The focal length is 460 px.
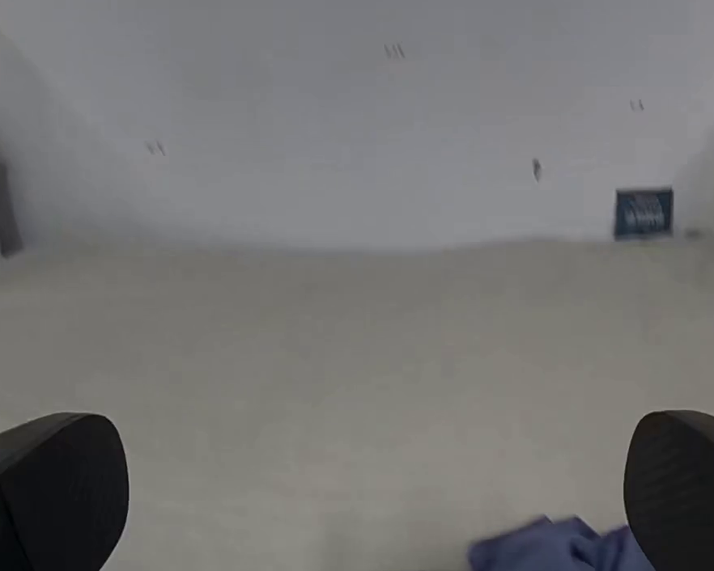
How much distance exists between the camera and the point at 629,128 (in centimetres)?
95.6

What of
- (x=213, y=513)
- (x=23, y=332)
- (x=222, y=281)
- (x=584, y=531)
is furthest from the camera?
(x=222, y=281)

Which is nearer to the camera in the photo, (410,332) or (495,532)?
(495,532)

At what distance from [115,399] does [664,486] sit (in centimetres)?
63.3

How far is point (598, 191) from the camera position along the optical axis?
1.030 meters

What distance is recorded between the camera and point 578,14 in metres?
0.859

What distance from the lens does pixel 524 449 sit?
467 mm

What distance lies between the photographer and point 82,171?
1.169 meters

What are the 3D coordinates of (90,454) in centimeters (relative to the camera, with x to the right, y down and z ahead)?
(-5.2, 3.6, 7.9)

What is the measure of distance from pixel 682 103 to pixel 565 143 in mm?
355

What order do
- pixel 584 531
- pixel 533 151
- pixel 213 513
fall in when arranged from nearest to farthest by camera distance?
pixel 584 531
pixel 213 513
pixel 533 151

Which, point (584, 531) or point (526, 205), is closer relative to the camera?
point (584, 531)

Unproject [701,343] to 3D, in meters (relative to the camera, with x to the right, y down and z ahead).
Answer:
(0.512, 0.114, 0.567)

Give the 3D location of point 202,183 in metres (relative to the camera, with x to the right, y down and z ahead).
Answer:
(-0.406, -0.256, 1.135)

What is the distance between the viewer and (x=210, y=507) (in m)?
0.417

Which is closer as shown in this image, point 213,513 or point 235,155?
point 213,513

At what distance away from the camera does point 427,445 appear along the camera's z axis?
0.492 m

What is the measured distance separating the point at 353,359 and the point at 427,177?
575 millimetres

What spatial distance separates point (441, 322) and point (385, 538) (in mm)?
405

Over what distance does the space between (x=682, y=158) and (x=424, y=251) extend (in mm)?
734

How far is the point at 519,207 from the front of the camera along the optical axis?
1.070 meters

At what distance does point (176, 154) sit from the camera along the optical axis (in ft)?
3.647

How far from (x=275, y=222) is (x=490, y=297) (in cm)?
59.6
